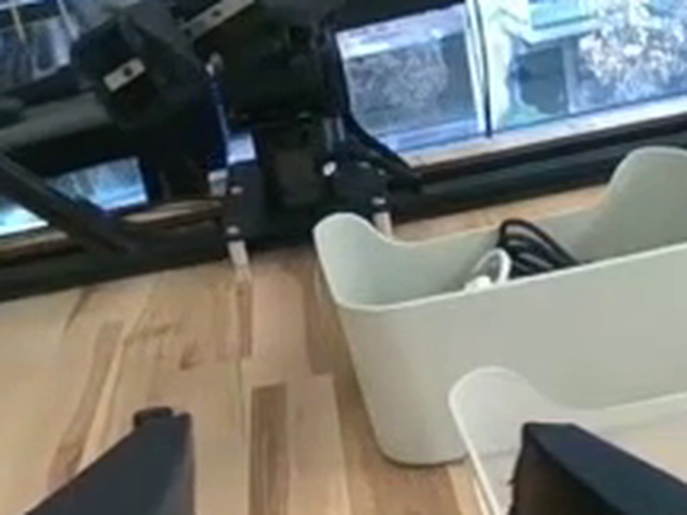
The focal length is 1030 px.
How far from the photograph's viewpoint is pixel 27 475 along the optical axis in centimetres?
50.5

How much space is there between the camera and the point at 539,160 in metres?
0.816

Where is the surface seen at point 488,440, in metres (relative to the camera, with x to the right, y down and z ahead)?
(0.061, 0.079, 0.446)

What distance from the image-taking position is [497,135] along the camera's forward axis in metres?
0.894

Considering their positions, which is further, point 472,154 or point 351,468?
point 472,154

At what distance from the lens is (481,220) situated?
75.1 cm

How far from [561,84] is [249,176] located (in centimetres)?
298.9

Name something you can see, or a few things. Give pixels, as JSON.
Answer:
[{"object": "black cable", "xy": [523, 252]}]

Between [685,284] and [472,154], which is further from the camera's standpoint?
[472,154]

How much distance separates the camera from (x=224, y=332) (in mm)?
640

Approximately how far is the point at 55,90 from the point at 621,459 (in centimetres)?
103.7

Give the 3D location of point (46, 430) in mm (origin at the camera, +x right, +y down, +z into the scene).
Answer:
(-164, 95, 552)

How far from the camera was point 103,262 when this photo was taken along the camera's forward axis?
772 millimetres

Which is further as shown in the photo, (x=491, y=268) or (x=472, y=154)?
(x=472, y=154)

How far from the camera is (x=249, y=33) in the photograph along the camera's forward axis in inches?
23.48

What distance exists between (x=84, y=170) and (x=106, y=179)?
0.023 metres

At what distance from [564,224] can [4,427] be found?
0.331 metres

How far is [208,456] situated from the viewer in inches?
19.51
